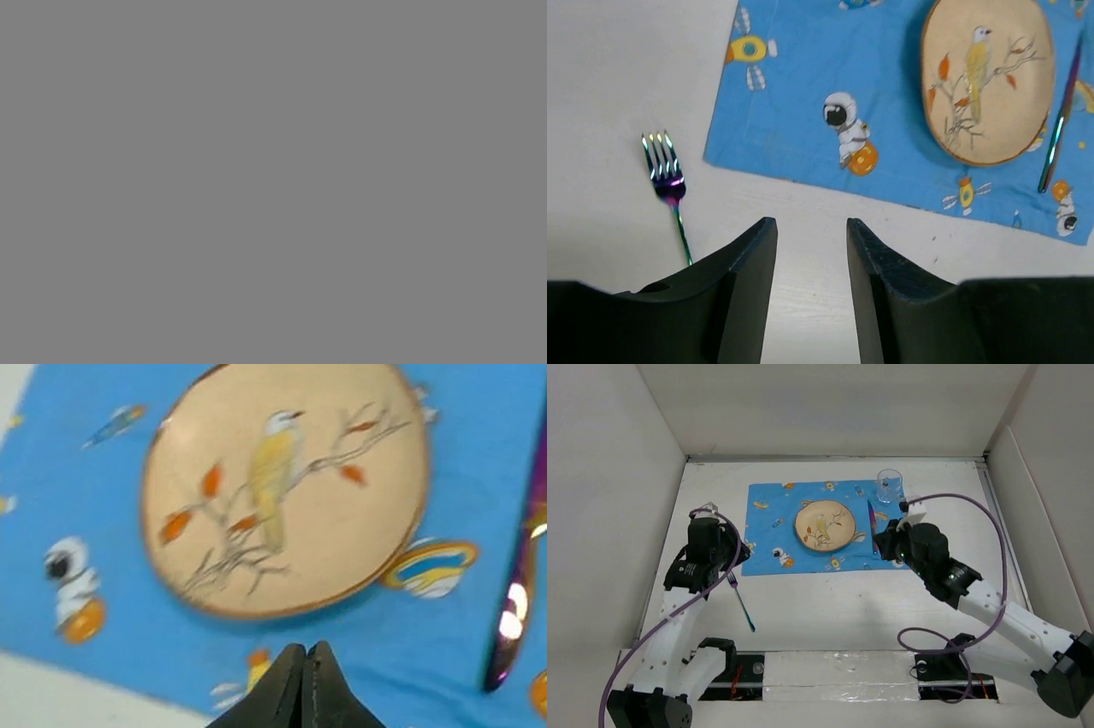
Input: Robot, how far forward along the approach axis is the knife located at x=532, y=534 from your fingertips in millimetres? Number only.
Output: 159
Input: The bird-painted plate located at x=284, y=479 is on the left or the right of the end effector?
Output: left
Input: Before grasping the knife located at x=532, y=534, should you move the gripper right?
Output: yes
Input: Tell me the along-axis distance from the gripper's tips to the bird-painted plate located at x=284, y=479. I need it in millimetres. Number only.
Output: 225
